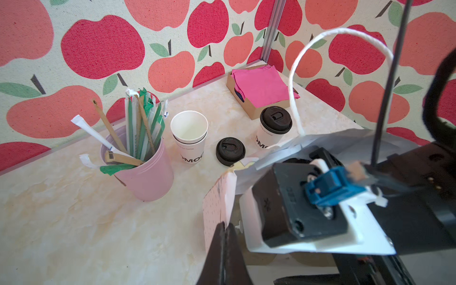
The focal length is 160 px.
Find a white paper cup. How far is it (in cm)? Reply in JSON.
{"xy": [276, 123], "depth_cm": 41.7}
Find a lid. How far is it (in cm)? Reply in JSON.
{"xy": [230, 150], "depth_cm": 47.0}
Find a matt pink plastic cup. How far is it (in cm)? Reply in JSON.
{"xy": [148, 179], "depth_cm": 31.7}
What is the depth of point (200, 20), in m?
0.54
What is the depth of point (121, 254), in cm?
33.0
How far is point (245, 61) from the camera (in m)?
0.82
